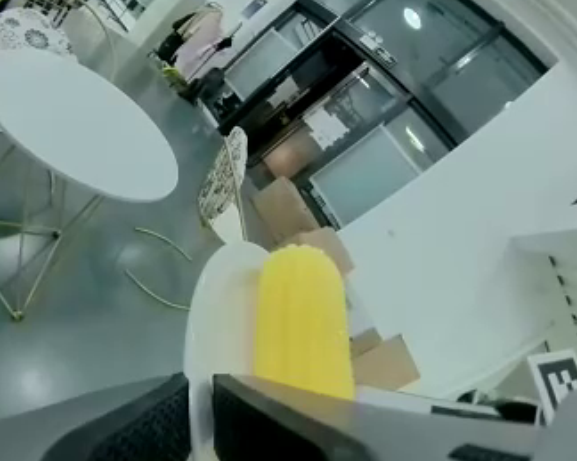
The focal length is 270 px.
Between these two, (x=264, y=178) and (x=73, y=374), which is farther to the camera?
(x=264, y=178)

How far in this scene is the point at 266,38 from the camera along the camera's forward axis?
4.14m

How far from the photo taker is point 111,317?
33.38 inches

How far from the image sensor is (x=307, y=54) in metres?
3.91

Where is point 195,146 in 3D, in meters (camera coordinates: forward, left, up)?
(2.894, 1.028, 0.986)

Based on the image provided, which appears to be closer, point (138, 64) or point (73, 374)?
point (73, 374)

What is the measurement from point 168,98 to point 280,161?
1.86 m

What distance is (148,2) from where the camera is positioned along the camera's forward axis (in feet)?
11.87

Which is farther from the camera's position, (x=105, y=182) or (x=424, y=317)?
(x=424, y=317)

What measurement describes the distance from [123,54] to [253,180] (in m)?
2.67

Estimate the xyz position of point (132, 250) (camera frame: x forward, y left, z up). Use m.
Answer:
(1.164, 0.757, -0.095)

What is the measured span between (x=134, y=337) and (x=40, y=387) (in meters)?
0.43

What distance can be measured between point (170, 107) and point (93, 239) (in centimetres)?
273.2

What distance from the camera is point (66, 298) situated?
715 millimetres

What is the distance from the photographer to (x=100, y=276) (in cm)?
90.6

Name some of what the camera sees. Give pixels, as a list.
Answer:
- corn [300, 321]
- plate [216, 317]

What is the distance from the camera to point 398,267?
3181 mm

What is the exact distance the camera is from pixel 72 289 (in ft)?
2.48
